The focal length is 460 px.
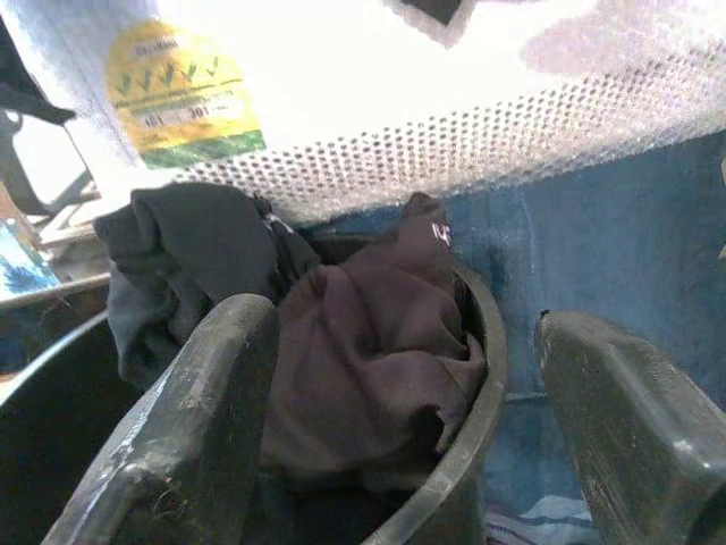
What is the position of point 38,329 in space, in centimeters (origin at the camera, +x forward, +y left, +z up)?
(53.5, 38.6, -6.5)

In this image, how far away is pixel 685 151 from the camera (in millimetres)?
378

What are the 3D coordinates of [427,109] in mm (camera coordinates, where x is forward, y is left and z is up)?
(309, -41, 112)

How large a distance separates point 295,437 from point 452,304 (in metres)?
0.111

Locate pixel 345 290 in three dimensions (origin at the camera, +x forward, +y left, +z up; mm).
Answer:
(230, 11, -8)

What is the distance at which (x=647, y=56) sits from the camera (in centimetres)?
31.1

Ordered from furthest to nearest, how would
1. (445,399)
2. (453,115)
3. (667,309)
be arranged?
(667,309), (453,115), (445,399)

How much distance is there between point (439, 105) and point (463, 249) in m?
0.126

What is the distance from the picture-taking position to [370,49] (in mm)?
279

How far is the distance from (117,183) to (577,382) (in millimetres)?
337

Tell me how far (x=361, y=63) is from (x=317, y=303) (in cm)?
15.2

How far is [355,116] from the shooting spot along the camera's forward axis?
0.307 m

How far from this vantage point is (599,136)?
346 millimetres

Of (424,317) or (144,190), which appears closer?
(424,317)

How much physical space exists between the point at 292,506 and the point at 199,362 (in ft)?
0.715

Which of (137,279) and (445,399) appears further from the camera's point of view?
(137,279)

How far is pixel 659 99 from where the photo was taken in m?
0.337

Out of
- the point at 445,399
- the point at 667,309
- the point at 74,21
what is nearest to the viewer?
the point at 445,399

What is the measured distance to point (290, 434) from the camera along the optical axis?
0.249 metres

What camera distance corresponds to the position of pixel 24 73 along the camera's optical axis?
0.725 ft

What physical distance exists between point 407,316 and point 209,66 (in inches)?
7.68

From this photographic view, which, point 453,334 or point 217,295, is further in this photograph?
point 217,295

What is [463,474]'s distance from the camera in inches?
6.45
